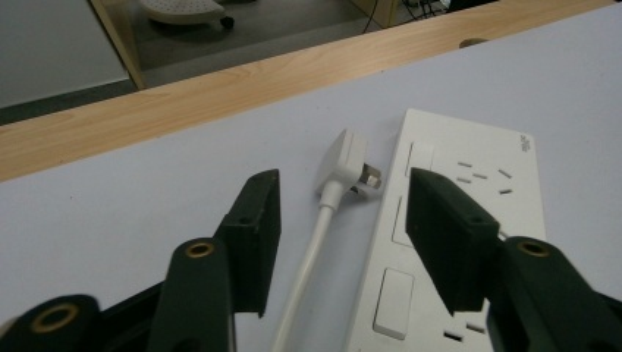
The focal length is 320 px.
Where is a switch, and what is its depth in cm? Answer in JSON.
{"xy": [392, 311], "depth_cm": 14.0}
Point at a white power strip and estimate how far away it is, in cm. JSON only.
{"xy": [483, 156], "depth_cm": 19.7}
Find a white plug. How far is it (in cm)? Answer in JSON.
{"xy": [344, 170], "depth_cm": 18.0}
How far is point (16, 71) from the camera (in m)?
1.01
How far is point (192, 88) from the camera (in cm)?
31.1
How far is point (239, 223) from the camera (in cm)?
7.5
